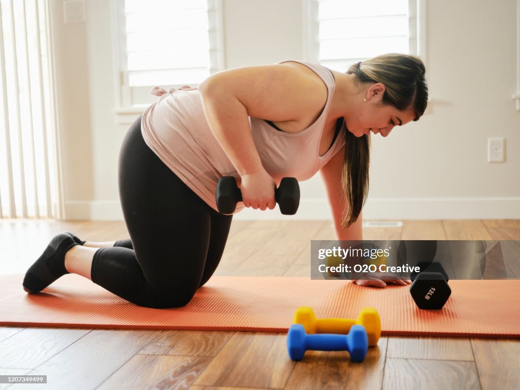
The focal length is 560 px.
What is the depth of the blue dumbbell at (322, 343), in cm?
107.4
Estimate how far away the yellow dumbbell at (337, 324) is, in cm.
116.4
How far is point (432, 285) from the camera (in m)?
1.36
